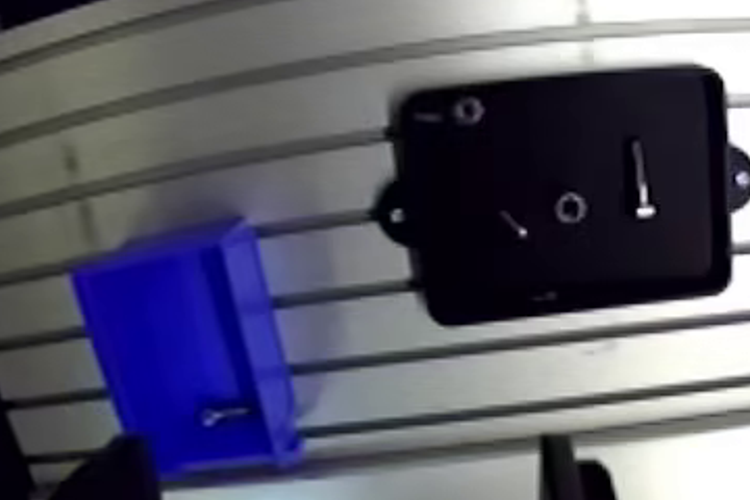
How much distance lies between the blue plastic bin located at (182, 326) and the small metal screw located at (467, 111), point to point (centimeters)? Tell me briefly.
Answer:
It's about 24 centimeters.
